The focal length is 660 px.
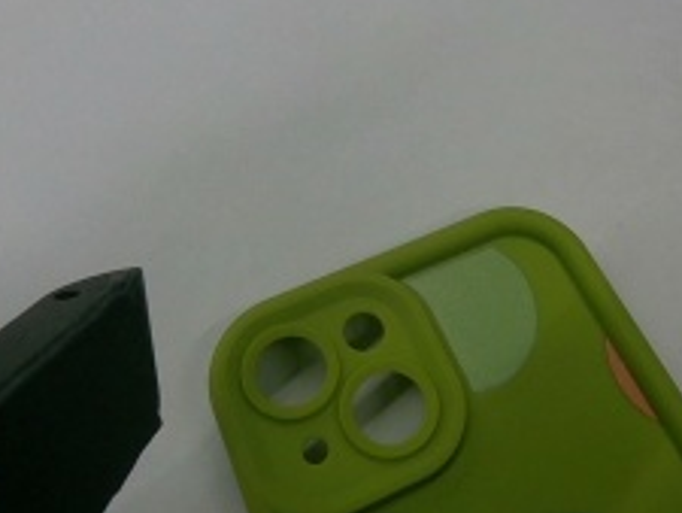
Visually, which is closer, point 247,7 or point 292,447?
point 292,447

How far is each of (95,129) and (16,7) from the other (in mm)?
47

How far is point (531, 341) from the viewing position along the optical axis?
11.7 centimetres

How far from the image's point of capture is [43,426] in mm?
65

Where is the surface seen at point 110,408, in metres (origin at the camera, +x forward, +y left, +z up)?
(0.075, 0.025, -0.017)

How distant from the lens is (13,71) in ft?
0.537

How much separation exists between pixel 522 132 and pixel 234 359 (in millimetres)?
83

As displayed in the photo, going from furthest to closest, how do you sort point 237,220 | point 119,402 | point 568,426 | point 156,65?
point 156,65
point 237,220
point 568,426
point 119,402

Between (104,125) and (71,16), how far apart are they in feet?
0.123

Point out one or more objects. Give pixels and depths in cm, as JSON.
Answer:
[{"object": "green phone case", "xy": [477, 414], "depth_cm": 11.2}]

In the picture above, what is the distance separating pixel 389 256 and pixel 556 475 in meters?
0.048

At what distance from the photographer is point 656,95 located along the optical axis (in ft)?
0.503

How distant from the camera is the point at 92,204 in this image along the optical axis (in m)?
0.146

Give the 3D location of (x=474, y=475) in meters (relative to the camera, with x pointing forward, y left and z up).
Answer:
(0.107, -0.022, -0.036)

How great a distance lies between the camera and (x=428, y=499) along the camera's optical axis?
4.19 inches

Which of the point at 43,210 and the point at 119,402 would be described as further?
the point at 43,210

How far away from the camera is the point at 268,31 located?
0.548ft

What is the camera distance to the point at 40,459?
6.4 centimetres
